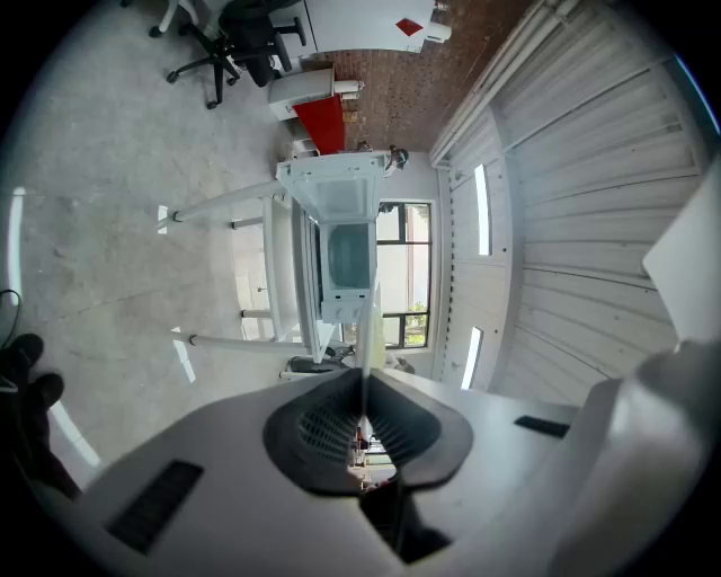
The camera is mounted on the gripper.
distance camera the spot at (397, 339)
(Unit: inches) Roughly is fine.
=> 149 in
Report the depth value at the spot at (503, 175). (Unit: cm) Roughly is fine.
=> 137 cm
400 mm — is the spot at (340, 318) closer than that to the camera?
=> no
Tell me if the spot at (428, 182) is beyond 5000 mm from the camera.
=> no
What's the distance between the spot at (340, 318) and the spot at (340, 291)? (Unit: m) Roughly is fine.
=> 0.11 m
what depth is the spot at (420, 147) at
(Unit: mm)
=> 2726 mm
